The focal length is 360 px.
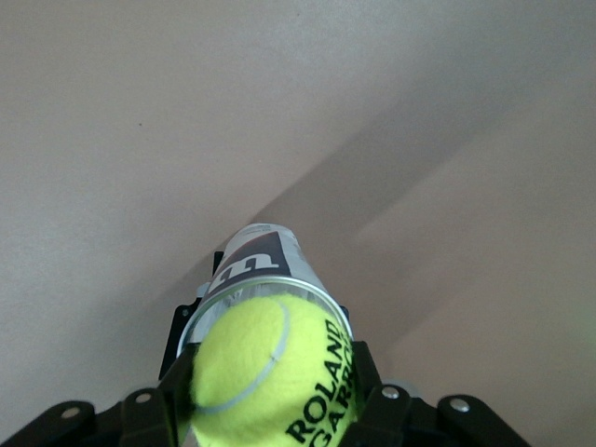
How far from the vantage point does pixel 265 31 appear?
0.998ft

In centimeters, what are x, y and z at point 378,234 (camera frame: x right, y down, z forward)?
(8.0, 0.9, 36.8)

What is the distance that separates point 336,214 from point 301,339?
0.790ft

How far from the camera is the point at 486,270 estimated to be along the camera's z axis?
39.8 centimetres

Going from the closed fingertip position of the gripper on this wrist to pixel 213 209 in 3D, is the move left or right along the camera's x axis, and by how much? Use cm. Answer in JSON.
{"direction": "left", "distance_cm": 7.0}

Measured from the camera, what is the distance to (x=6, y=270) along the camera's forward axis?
32.6 cm

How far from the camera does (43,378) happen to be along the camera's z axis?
1.178ft

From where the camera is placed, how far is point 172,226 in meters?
0.34

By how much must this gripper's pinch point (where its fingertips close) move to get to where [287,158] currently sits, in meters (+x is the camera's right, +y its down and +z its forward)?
(-0.001, -0.121, 0.172)

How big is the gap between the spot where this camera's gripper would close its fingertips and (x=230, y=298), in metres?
0.03

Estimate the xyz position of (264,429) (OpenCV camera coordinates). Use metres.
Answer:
(-0.011, 0.064, 0.111)

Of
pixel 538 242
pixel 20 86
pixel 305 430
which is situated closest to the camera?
pixel 305 430

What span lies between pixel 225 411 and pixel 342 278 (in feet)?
0.88

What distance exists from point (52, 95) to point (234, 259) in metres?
0.22

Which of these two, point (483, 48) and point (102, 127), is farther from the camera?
point (483, 48)

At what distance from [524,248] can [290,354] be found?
37.6 centimetres

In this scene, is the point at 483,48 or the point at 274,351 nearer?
the point at 274,351

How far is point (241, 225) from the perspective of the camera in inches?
13.63

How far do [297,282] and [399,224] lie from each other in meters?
0.23

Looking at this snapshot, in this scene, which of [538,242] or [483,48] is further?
[538,242]

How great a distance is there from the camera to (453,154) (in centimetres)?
35.7

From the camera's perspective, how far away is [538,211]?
1.271ft

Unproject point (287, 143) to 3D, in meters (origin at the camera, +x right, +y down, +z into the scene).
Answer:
(-0.012, -0.075, 0.332)

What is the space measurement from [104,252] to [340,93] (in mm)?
263

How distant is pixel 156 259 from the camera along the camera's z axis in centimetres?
34.3

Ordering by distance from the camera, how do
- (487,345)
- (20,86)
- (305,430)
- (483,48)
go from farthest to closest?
(487,345) → (483,48) → (20,86) → (305,430)

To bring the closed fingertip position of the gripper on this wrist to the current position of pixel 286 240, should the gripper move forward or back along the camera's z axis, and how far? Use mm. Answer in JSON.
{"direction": "forward", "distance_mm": 121}
